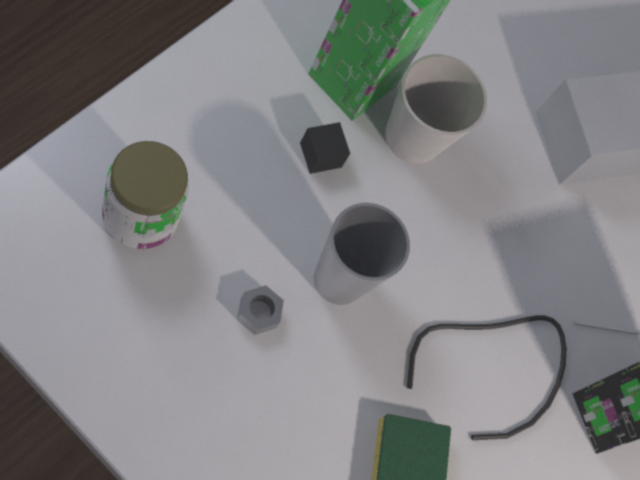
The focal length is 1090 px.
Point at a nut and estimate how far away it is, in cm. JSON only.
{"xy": [267, 299], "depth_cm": 102.9}
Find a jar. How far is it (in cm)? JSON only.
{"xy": [145, 194], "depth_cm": 94.5}
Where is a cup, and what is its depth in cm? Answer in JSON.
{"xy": [363, 251], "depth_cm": 104.9}
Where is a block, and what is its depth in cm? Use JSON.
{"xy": [324, 147], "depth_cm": 107.3}
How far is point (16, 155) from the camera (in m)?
1.850
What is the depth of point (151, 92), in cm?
108.9
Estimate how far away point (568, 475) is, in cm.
105.3
